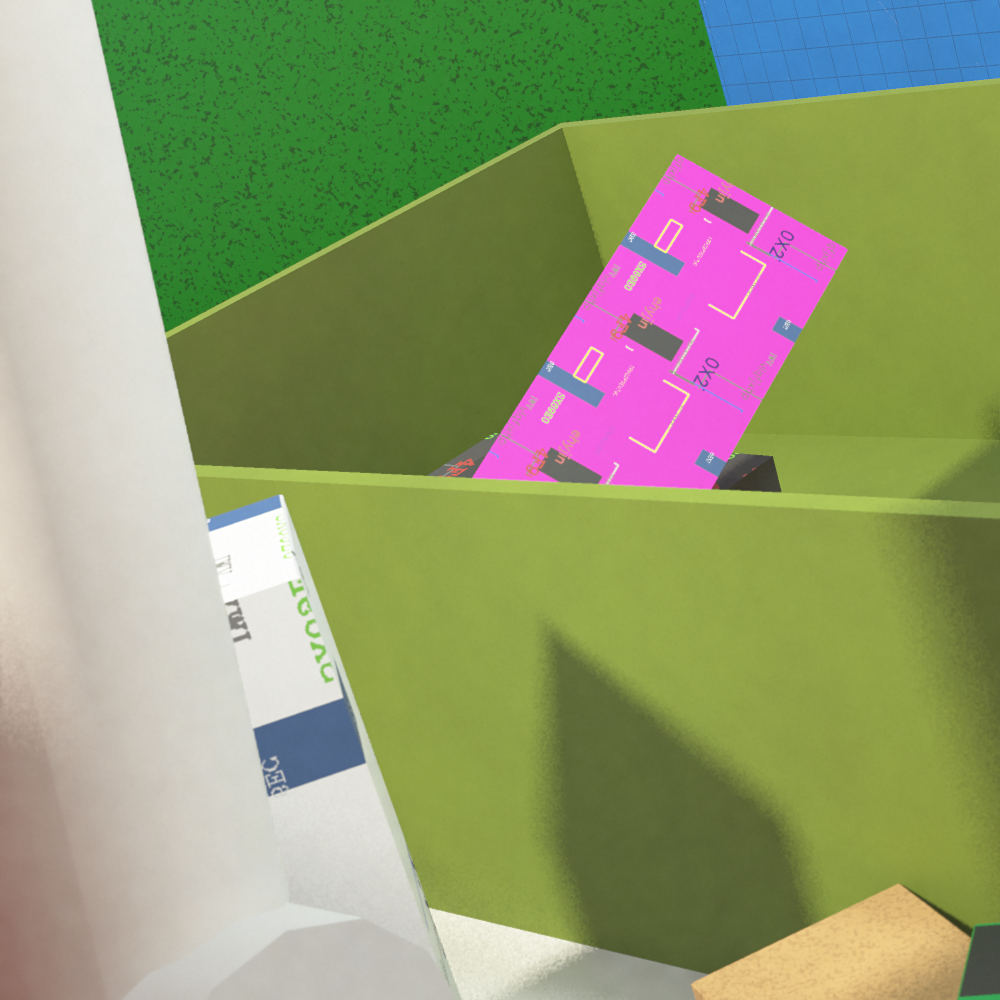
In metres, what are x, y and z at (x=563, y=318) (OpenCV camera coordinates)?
(0.032, -0.091, 1.214)

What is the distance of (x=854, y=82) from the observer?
159.4 centimetres

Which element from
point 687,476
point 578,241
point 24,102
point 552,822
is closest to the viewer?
point 24,102

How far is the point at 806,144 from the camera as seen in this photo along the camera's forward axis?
3.631 ft

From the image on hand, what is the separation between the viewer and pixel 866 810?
0.686 meters

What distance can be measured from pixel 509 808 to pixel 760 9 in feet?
3.105

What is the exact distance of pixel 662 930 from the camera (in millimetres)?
777

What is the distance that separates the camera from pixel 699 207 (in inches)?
35.66

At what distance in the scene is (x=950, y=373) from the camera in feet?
3.642

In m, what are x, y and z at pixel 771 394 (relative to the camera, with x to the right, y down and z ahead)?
(0.134, -0.052, 1.193)

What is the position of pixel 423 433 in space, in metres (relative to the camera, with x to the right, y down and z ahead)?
(-0.036, -0.032, 1.151)

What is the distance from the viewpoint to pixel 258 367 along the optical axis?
1.080 metres

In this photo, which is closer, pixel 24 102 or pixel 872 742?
pixel 24 102

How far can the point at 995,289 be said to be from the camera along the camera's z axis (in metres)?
1.071

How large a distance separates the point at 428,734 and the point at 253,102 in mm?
3664

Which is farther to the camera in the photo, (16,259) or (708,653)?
(708,653)

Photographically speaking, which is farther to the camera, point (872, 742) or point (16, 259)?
point (872, 742)

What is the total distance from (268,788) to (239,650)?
0.132 feet

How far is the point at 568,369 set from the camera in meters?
0.865

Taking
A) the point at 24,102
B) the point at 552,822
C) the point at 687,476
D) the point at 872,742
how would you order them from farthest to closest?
the point at 687,476 > the point at 552,822 > the point at 872,742 > the point at 24,102

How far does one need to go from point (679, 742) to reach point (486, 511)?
9.2 cm

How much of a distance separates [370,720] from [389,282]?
0.344 metres

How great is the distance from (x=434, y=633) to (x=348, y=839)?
14.4 cm
